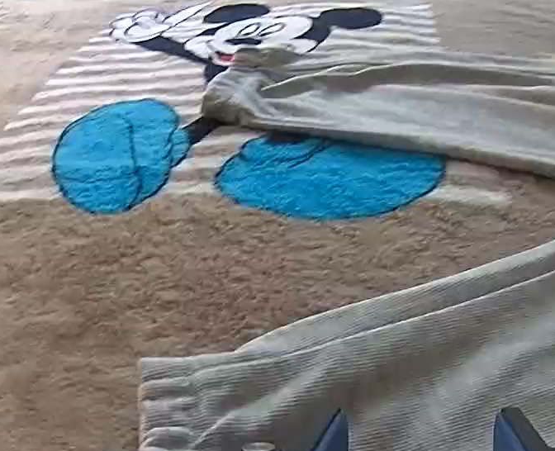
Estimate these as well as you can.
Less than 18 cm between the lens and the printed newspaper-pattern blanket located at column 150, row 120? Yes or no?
I can't answer that: there isn't a printed newspaper-pattern blanket in the photo.

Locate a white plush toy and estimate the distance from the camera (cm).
I don't see the white plush toy anywhere in the frame.

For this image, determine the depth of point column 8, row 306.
24.0 cm

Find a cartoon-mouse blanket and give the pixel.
column 7, row 244

